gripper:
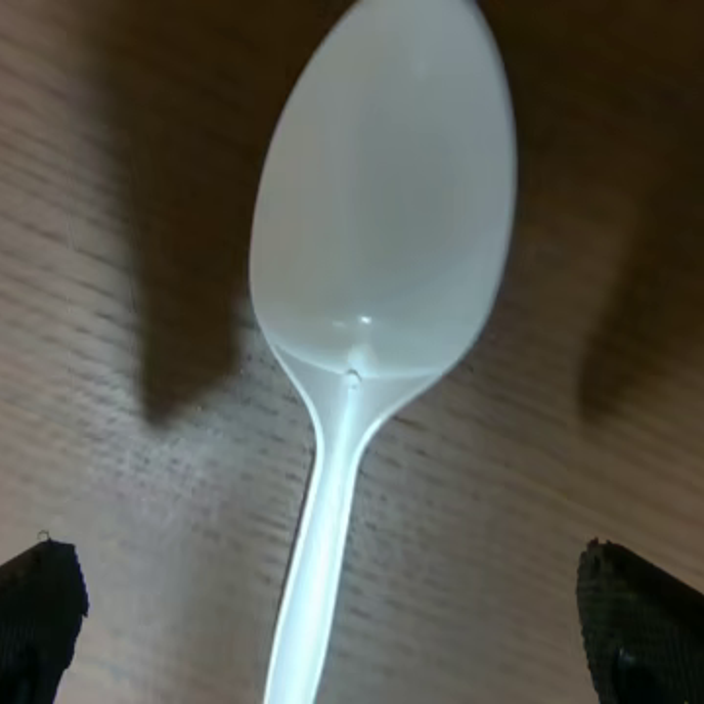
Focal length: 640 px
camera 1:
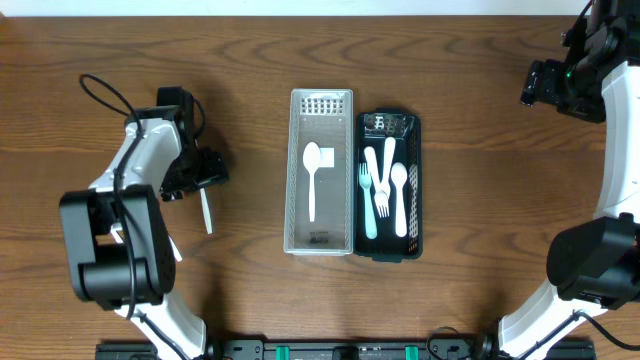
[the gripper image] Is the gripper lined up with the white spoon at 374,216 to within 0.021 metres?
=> No
